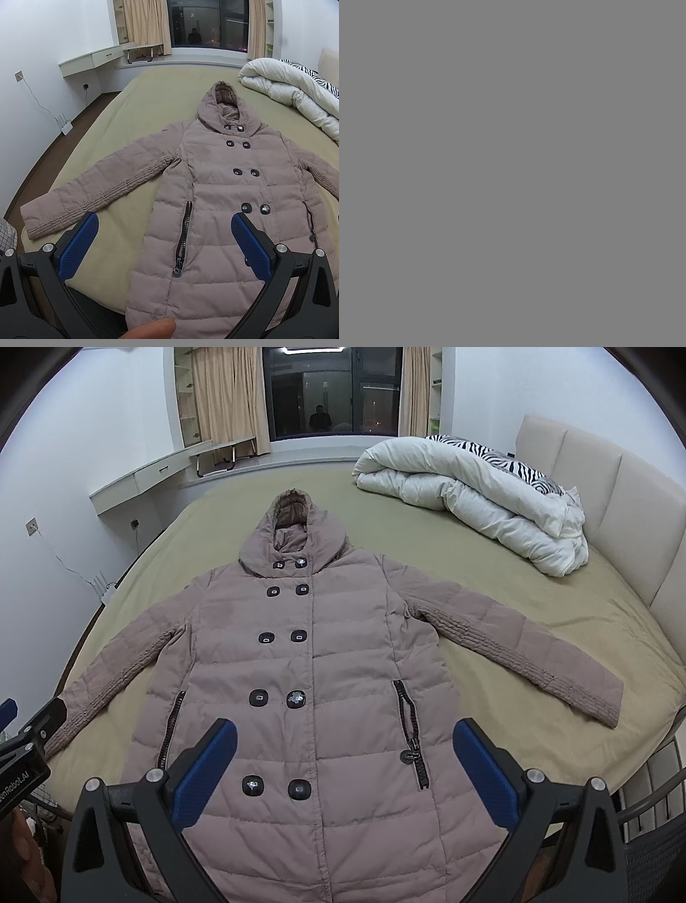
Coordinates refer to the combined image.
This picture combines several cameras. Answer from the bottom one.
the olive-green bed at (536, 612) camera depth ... 455 mm.
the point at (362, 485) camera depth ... 956 mm.
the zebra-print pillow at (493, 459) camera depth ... 620 mm.
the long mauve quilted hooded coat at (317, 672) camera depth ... 341 mm.
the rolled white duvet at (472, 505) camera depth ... 664 mm.
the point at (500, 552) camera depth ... 624 mm.
